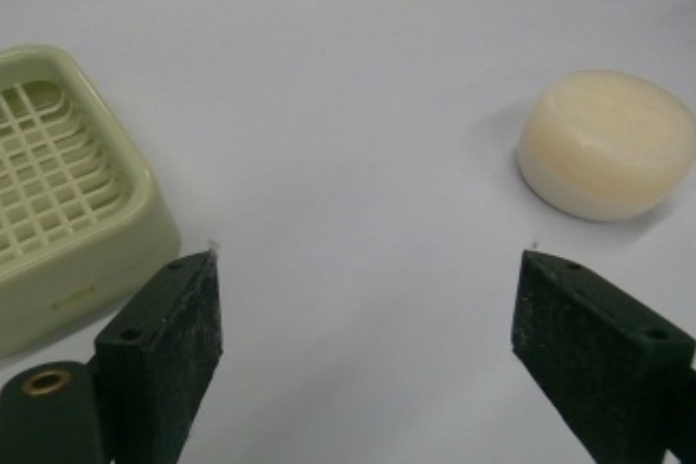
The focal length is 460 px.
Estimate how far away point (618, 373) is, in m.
0.072
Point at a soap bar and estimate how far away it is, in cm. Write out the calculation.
Position in the image: (609, 143)
Edge pixels: (531, 109), (679, 183)
Apparent span = √((679 − 531)² + (183 − 109)²) = 165 px
Physical span ≈ 6.3 cm
Distance from the camera = focal length × physical span / apparent span = 460 × 6.3 / 165 = 17.6 cm
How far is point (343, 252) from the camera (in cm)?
18.4
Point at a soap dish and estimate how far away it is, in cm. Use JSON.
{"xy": [5, 192], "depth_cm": 17.3}
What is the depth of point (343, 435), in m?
0.144
